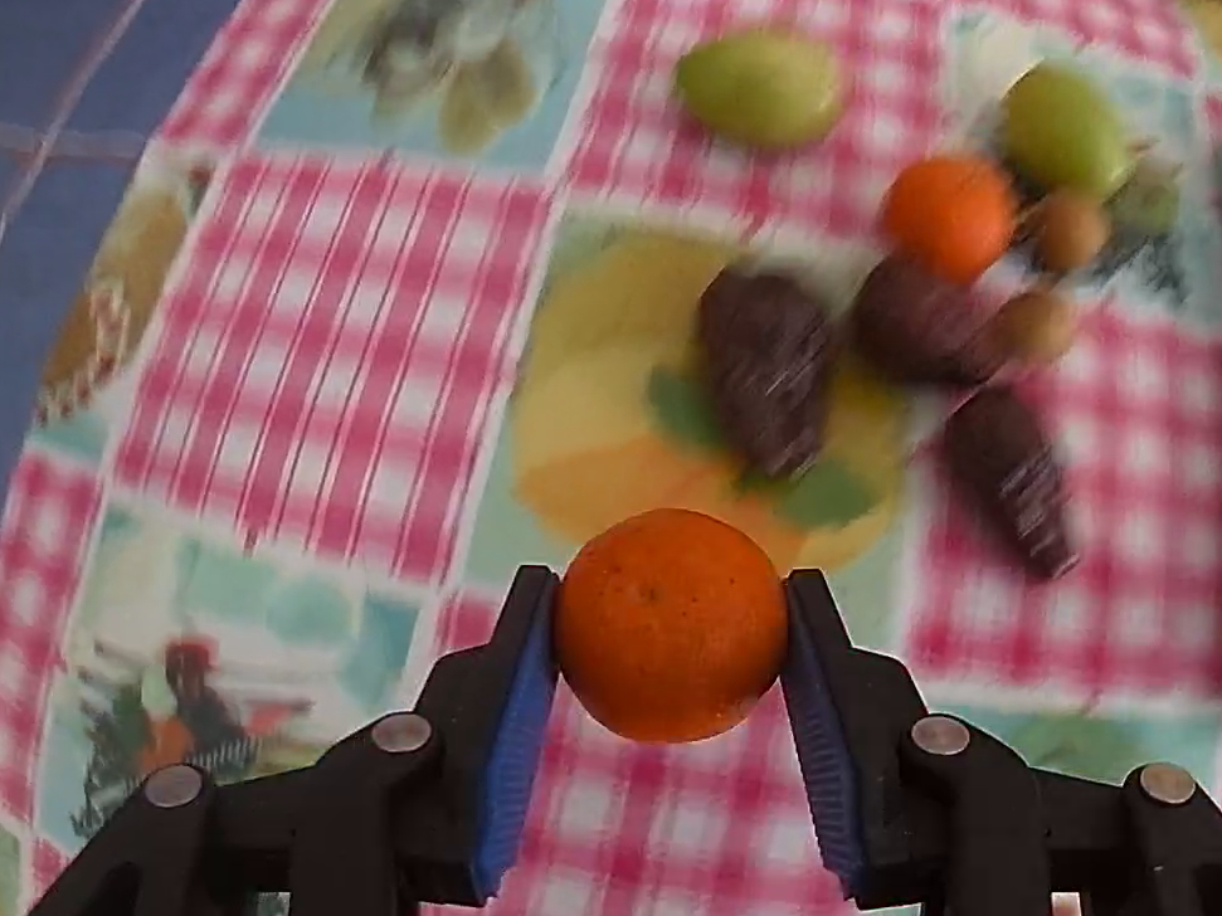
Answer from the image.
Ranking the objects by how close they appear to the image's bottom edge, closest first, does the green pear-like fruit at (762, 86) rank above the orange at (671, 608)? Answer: no
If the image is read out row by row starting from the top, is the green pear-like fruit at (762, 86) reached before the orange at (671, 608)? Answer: yes
